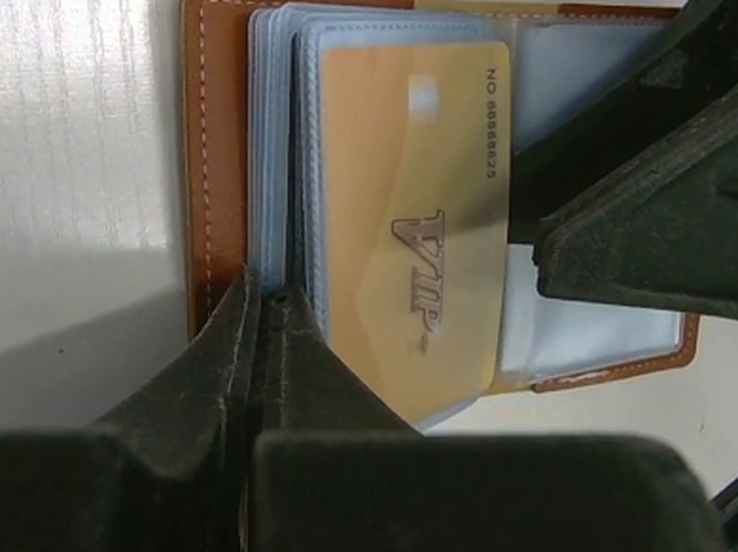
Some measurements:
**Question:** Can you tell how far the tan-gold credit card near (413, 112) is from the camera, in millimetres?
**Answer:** About 156 millimetres.

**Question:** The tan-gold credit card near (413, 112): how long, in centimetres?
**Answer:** About 8.4 centimetres.

